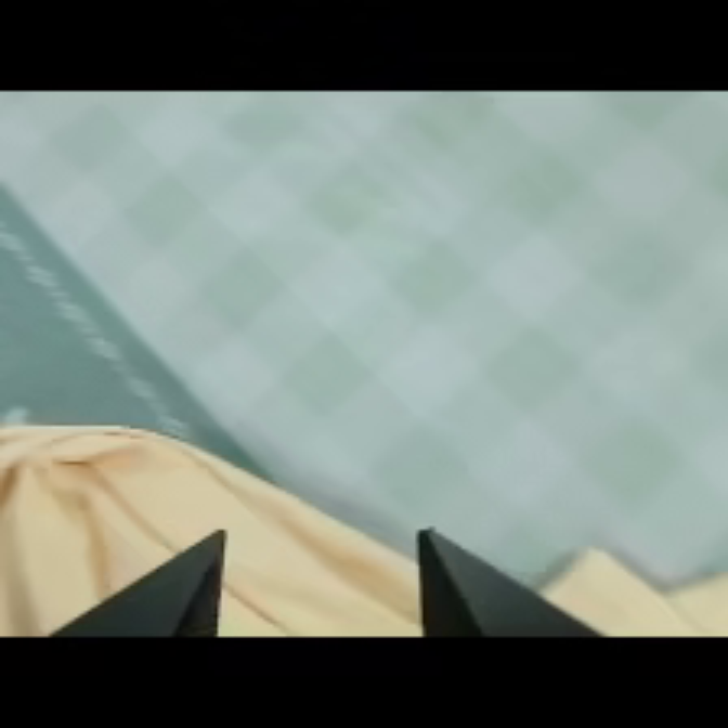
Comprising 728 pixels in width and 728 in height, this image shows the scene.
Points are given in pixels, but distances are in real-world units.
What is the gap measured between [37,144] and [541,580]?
389mm

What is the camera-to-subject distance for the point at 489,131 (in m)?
0.414

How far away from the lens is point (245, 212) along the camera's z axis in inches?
17.09

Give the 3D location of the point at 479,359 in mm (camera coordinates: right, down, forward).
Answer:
(86, -24, 393)

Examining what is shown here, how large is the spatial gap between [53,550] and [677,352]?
33.4 centimetres

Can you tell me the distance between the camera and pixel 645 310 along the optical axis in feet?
1.255

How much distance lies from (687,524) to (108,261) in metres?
0.343

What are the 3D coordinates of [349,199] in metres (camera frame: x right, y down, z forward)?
(0.019, -0.116, 0.422)

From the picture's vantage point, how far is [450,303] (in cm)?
40.1

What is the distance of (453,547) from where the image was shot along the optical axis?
0.181 metres

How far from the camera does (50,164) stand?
45.8 centimetres

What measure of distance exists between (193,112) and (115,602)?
1.232ft

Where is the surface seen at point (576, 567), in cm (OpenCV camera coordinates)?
(12.9, 8.0, 36.8)

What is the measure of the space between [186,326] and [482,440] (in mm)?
176

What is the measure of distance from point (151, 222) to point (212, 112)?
0.076 meters

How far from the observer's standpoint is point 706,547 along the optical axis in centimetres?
36.2

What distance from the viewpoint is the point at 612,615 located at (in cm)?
35.9

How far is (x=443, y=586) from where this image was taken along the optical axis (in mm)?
168
